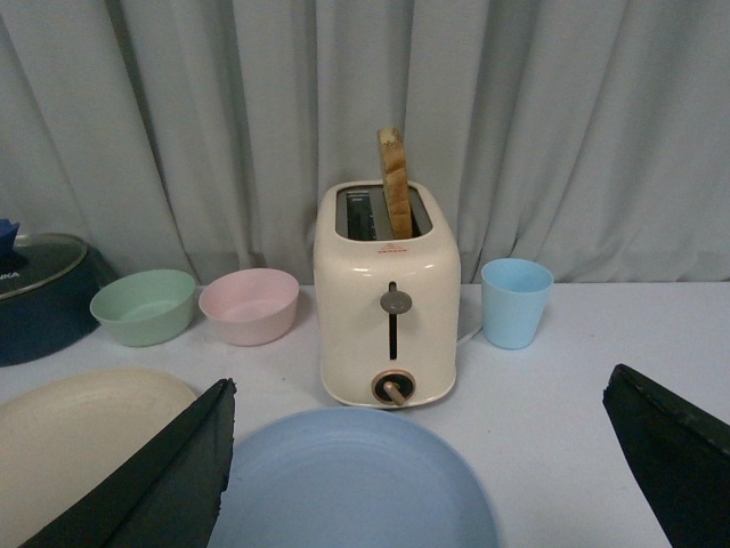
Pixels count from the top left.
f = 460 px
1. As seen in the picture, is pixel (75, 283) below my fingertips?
no
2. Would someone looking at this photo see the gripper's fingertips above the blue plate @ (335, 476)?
yes
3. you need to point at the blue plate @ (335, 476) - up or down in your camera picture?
down
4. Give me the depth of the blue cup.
492 millimeters
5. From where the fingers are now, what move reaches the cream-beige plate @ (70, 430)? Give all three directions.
283 millimeters to the left, 262 millimeters down, 215 millimeters forward
